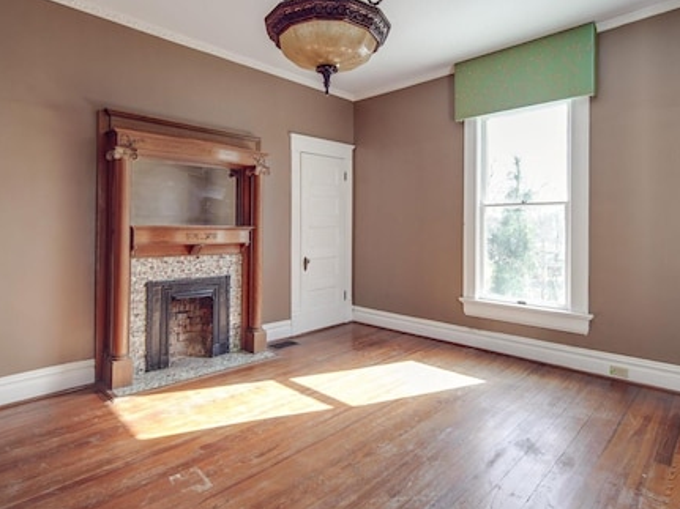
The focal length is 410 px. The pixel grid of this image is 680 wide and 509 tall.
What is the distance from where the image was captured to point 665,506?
6.37ft

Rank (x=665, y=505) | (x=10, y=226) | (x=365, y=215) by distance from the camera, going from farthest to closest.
(x=365, y=215) > (x=10, y=226) > (x=665, y=505)

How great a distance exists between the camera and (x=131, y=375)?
3262mm

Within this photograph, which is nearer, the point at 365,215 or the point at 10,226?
the point at 10,226

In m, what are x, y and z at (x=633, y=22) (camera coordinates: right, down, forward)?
(2.36, -1.88, 3.16)

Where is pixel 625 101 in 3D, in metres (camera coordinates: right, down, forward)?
(2.32, -1.25, 3.24)

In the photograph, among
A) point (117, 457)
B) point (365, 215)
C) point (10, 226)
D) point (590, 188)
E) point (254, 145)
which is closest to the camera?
point (117, 457)

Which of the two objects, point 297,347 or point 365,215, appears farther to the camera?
point 365,215

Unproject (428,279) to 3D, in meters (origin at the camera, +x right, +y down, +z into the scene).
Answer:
(1.00, 0.26, 4.65)

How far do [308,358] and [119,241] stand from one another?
1.95 m

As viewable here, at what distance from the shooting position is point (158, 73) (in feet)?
11.5

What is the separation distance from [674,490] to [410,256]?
3.06m

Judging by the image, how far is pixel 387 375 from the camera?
3545 mm

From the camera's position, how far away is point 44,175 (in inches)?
118

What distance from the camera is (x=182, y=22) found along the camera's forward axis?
3368 mm

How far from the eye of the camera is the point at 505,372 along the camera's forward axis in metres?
3.60

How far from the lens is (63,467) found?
2.24 metres

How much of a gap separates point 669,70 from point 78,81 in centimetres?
456

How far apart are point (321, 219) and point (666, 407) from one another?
354 centimetres

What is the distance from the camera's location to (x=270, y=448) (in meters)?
2.42

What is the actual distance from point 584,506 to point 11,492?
266cm

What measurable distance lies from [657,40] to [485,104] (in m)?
1.36

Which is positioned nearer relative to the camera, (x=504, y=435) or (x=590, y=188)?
(x=504, y=435)
